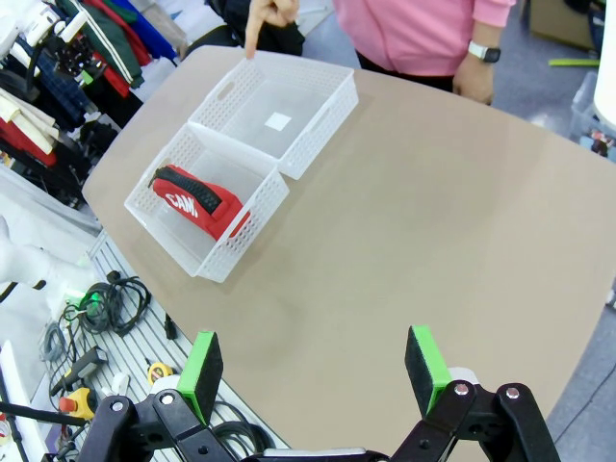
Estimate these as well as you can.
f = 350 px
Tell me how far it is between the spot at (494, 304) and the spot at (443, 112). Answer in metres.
Roughly 0.327 meters

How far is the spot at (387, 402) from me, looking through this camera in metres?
Roughly 0.392 meters

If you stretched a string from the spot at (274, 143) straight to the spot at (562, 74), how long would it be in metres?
Roughly 1.816 meters

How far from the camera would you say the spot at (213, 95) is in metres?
Roughly 0.682 meters

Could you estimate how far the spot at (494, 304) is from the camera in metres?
Roughly 0.390 meters

